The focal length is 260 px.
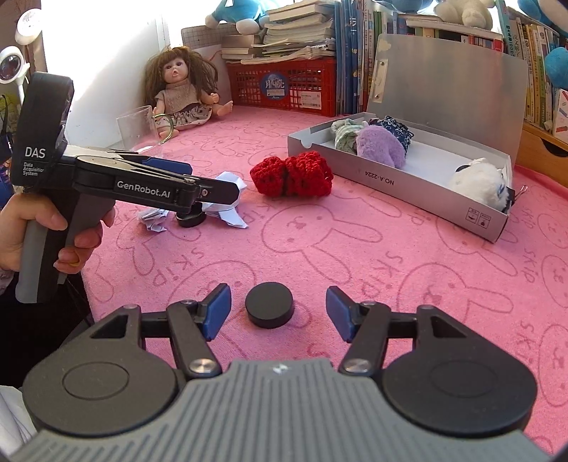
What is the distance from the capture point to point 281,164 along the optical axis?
279 mm

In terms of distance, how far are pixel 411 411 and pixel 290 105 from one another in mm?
702

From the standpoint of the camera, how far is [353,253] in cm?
22.0

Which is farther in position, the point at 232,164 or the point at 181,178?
the point at 232,164

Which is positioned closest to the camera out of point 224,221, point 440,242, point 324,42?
point 440,242

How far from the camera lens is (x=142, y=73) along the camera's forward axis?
54.1 cm

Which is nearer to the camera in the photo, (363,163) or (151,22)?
(363,163)

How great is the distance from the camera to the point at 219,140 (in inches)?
19.11

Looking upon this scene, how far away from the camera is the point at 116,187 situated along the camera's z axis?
0.144m

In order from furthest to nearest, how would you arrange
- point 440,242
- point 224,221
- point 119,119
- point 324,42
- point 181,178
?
point 324,42 > point 119,119 > point 224,221 > point 440,242 > point 181,178

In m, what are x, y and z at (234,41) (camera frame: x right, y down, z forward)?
(-0.136, -0.541, 0.634)

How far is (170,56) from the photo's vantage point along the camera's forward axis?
0.513 metres

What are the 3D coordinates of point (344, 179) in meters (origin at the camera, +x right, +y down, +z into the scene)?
(0.080, -0.058, 0.322)

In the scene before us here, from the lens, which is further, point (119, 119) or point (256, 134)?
point (256, 134)

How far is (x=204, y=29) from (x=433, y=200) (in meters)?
0.791

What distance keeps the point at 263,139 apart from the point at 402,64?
32.1cm

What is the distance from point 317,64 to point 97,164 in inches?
21.47

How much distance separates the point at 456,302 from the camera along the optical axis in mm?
166

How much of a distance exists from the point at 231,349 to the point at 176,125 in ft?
1.934

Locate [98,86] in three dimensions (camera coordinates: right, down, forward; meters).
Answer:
(-0.457, -0.347, 0.474)

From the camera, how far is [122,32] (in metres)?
0.447

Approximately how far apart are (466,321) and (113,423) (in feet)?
0.690

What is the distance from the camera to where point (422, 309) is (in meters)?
0.081
